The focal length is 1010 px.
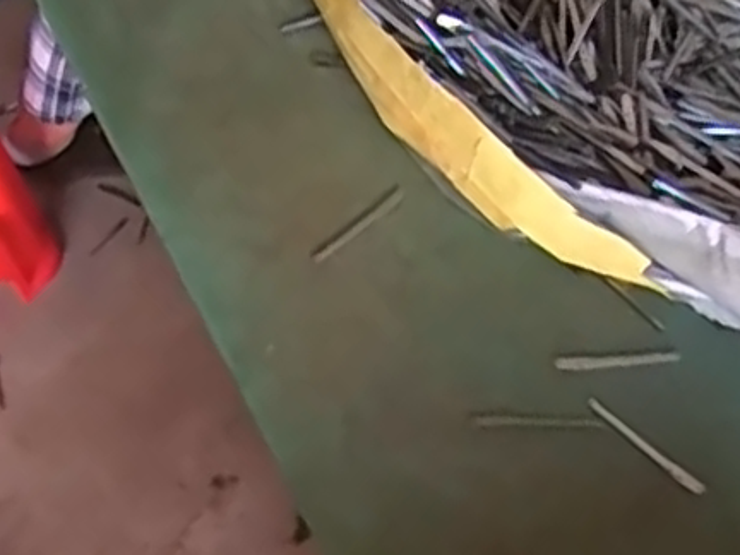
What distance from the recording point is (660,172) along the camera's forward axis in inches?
22.01

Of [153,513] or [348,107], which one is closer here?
[348,107]

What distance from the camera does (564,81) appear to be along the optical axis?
1.930ft

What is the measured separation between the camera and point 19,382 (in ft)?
3.666

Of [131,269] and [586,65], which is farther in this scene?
[131,269]

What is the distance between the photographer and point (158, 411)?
3.620 ft

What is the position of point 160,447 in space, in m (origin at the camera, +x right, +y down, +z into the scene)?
(-0.229, 0.186, 1.092)

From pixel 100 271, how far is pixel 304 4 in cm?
63.7

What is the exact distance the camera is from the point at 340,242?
0.552m

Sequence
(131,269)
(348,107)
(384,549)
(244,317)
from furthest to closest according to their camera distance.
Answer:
(131,269)
(348,107)
(244,317)
(384,549)

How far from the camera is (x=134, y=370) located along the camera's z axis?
1.120m

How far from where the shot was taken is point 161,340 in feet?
3.713

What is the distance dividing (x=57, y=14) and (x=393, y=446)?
348 millimetres

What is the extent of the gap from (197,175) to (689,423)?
0.960 feet

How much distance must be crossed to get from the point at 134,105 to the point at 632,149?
0.283 meters

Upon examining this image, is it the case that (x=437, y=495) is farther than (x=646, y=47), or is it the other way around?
(x=646, y=47)

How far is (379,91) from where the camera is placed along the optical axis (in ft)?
1.891

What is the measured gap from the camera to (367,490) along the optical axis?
1.592 ft

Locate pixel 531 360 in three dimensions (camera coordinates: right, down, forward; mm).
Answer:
(84, 43, 528)

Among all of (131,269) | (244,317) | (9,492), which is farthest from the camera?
(131,269)

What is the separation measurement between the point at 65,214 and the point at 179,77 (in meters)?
0.671

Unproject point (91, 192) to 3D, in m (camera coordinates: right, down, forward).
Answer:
(-0.341, -0.104, 1.225)

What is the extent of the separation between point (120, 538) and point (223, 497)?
0.115 metres
